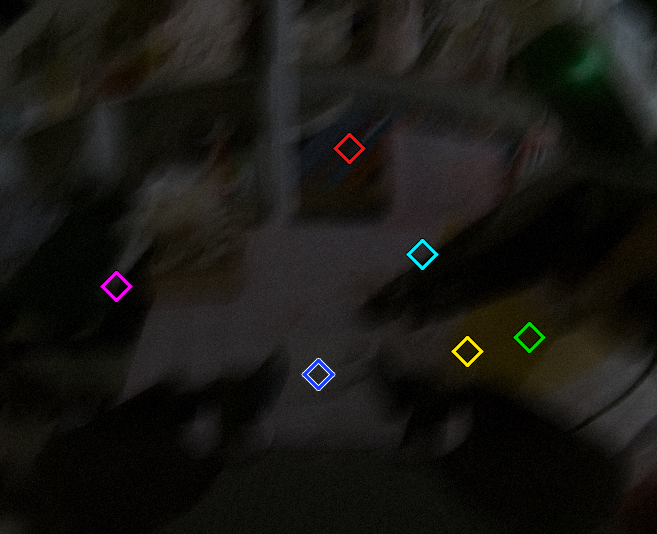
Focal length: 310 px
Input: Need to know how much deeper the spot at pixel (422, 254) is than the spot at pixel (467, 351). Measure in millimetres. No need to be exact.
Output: By about 197 millimeters.
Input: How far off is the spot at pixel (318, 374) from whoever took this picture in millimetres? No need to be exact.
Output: Close to 130 millimeters.
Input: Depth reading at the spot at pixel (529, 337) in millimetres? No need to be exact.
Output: Depth: 231 millimeters.
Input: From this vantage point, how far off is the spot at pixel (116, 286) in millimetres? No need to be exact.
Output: The depth is 368 millimeters.
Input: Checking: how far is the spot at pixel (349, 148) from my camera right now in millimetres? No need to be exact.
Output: The depth is 629 millimeters.
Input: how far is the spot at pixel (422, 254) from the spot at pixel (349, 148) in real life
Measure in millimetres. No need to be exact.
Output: Roughly 292 millimeters.
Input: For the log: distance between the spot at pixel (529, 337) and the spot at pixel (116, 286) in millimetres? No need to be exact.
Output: Somewhere around 510 millimeters.
